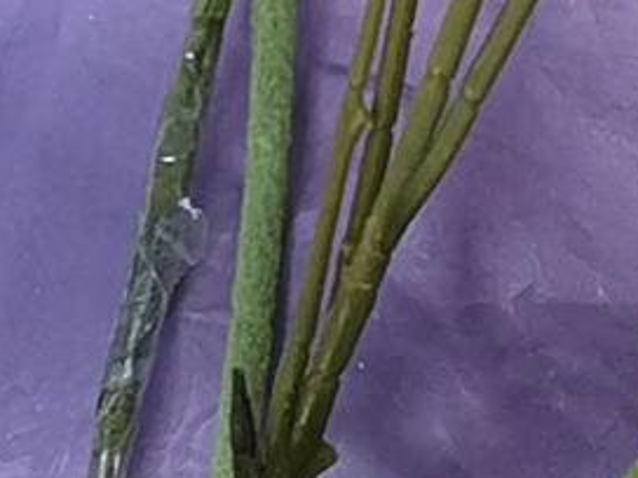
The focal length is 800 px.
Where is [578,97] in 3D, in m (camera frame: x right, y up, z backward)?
(0.038, 0.020, -0.110)

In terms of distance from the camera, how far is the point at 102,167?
0.14 metres

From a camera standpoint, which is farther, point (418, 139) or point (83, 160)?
point (83, 160)

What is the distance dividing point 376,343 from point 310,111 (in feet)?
0.13

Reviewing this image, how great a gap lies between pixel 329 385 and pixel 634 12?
6.7 centimetres

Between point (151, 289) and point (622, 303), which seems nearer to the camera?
point (622, 303)

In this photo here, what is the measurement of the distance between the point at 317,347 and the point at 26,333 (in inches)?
3.15

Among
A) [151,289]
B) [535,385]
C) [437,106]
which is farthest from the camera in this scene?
[151,289]

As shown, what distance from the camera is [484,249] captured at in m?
0.12

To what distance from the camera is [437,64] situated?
3.56 inches

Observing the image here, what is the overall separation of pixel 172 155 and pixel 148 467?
57mm

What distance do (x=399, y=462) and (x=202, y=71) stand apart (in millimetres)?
69

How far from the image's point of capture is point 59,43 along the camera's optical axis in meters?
0.15

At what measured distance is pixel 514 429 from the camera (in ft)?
0.37

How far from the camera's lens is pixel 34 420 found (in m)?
0.15

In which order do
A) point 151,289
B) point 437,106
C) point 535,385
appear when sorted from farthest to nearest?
point 151,289 > point 535,385 > point 437,106

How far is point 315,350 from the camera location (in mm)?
98

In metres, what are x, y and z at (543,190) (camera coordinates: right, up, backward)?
(0.032, 0.006, -0.112)

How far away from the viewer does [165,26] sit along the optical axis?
5.50 inches

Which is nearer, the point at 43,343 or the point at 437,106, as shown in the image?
the point at 437,106

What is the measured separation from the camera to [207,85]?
0.13m

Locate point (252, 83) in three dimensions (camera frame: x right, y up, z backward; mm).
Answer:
(-11, 25, -126)

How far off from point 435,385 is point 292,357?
0.089 ft
